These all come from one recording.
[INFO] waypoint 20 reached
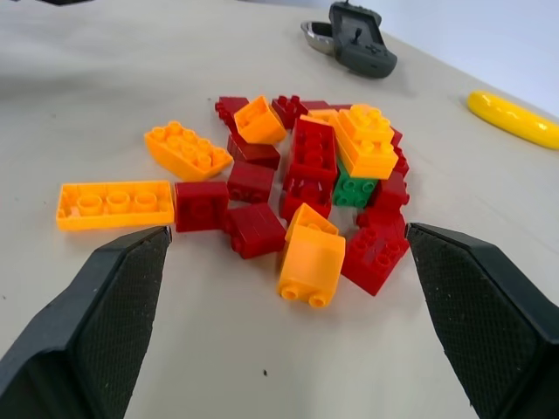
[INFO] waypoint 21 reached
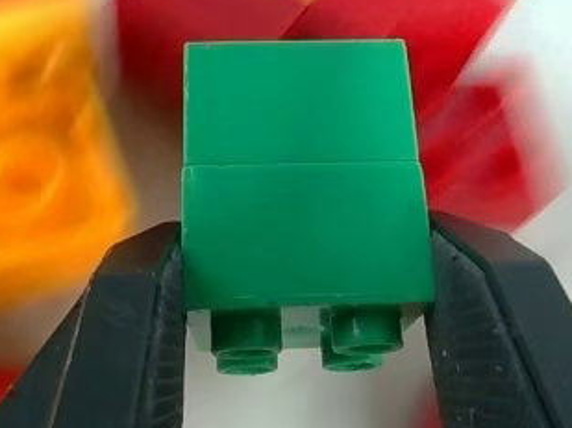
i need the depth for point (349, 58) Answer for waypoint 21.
Roughly 102 millimetres.
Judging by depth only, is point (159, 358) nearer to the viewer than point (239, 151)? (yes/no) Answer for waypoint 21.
Yes.
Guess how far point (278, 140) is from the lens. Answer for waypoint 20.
Roughly 276 millimetres.
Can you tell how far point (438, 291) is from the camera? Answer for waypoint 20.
Roughly 86 millimetres.
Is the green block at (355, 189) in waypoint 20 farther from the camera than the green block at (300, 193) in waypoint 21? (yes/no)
Yes.
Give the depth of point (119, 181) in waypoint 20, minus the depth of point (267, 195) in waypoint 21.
135 millimetres.
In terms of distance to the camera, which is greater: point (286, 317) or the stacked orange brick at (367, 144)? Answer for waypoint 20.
The stacked orange brick at (367, 144).
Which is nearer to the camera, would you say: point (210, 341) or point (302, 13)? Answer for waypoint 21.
Point (210, 341).
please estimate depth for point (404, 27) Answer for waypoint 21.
Roughly 133 millimetres.
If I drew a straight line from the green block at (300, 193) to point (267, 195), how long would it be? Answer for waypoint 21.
Roughly 4 millimetres.
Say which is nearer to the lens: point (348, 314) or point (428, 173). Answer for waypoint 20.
Point (348, 314).
